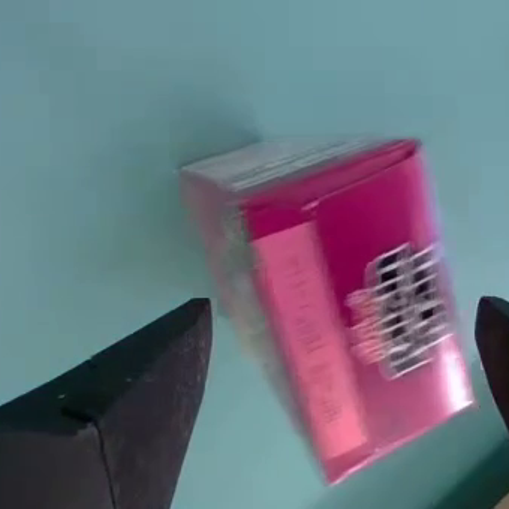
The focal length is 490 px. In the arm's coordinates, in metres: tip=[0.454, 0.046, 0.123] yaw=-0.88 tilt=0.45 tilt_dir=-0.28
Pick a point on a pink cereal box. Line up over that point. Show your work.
Pink cereal box: pixel (328, 295)
Spot straight below the gripper: (349, 321)
Gap right in the picture ≈ -0.006 m
Gap up in the picture ≈ 0.006 m
Picture right, in the arm's axes = (cos(yaw), sin(yaw)) = (cos(-0.88), sin(-0.88)) = (0.637, -0.771)
Picture up, in the arm's axes = (-sin(yaw), cos(yaw)) = (0.771, 0.637)
Move = gap right * picture right + gap up * picture up = -0.006 * (0.637, -0.771) + 0.006 * (0.771, 0.637) = (0.001, 0.008) m
Goal = tip + move = (0.454, 0.046) + (0.001, 0.008) = (0.455, 0.054) m
Length of the move = sqrt(0.001^2 + 0.008^2) = 0.008 m
Lined up before moving (within 0.02 m)? 0.008 < 0.02, so yes
